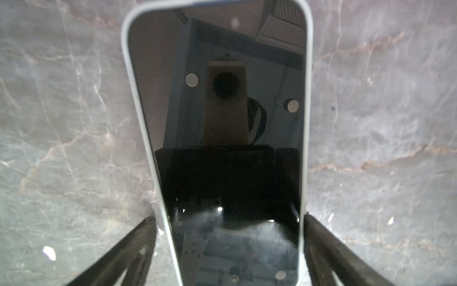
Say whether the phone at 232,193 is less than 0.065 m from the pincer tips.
yes

